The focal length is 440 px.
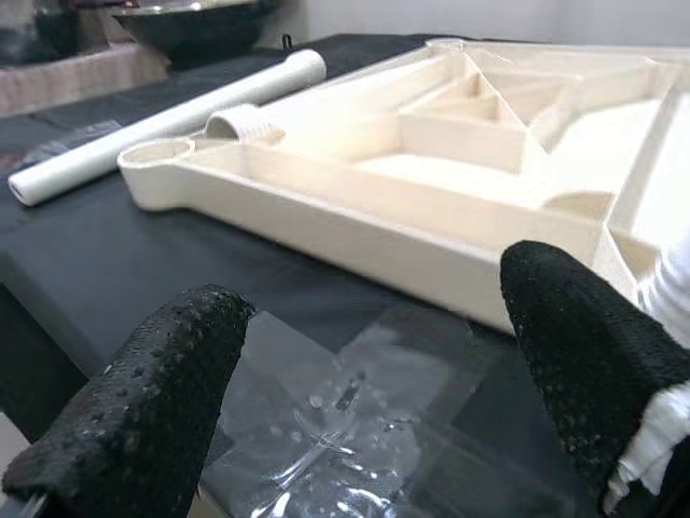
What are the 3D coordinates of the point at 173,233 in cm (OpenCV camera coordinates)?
(-11.8, -1.2, 29.9)

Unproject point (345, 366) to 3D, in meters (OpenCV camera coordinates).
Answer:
(0.001, 0.050, 0.189)

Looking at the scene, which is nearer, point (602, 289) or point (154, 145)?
point (602, 289)

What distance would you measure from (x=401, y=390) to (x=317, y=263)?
10.2 cm

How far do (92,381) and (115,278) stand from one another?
0.222m

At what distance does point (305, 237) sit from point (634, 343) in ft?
0.654

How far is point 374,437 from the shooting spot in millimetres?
160

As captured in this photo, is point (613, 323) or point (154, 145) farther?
point (154, 145)

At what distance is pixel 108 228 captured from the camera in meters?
0.313

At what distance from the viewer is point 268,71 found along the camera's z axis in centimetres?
50.4

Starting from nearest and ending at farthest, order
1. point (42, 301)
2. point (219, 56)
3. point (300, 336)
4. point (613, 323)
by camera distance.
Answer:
point (613, 323) < point (300, 336) < point (42, 301) < point (219, 56)

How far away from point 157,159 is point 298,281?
0.163 meters

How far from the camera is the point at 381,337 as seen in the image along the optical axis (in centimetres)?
20.2

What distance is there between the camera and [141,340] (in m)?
0.071

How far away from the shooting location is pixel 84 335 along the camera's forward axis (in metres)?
0.225

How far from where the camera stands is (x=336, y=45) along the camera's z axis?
85.2cm

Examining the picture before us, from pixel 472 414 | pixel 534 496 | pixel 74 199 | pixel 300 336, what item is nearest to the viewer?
pixel 534 496

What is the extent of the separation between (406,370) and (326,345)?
1.56 inches

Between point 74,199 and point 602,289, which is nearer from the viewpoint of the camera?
point 602,289

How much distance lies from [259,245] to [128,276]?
0.080m

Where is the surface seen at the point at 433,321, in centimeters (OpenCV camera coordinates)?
(4.3, 3.3, 20.7)

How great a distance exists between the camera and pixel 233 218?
286 mm

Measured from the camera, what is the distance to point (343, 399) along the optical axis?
175 mm
